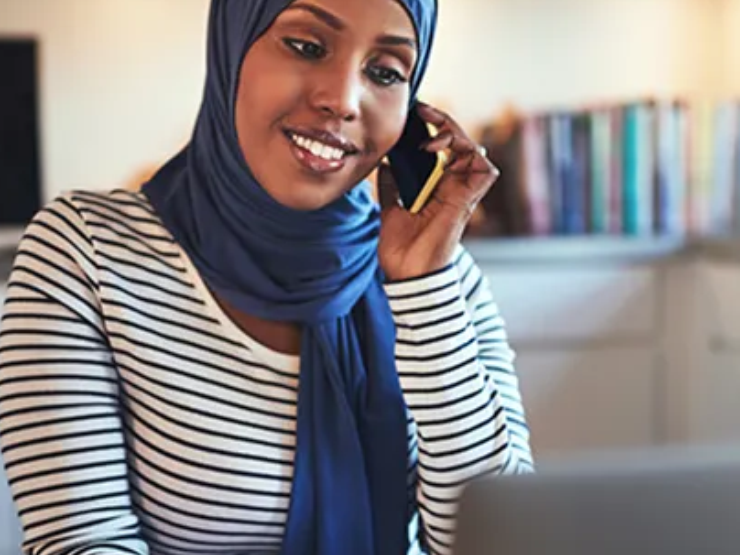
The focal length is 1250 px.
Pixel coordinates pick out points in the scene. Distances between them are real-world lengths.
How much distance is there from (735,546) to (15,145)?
8.12 feet

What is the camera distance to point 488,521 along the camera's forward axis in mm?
404

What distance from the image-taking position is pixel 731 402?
2.67 m

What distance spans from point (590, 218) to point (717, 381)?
0.45 metres

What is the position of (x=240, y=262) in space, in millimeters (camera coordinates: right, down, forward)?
(-112, -13, 1083)

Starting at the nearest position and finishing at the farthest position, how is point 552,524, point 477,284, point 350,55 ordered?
1. point 552,524
2. point 350,55
3. point 477,284

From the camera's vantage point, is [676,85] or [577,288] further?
[676,85]

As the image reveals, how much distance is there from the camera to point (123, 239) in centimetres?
109

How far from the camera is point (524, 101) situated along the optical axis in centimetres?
302

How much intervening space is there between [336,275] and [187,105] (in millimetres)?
1796

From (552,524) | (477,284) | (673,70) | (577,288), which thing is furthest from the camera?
(673,70)

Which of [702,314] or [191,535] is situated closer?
[191,535]

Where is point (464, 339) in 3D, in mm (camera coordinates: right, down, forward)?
(78, 52, 1033)

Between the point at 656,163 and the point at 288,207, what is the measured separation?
1.92 m

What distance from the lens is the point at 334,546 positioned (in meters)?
1.03

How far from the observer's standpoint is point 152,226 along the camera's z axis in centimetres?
111

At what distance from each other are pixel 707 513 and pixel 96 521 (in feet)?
2.15

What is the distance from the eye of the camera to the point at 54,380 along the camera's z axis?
997 mm

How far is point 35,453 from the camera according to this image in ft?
3.17

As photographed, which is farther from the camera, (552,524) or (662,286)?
(662,286)

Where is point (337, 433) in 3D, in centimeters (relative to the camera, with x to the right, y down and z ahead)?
(-3, 13, 106)

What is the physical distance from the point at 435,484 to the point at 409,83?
336 millimetres

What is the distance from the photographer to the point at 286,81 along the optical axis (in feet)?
3.30
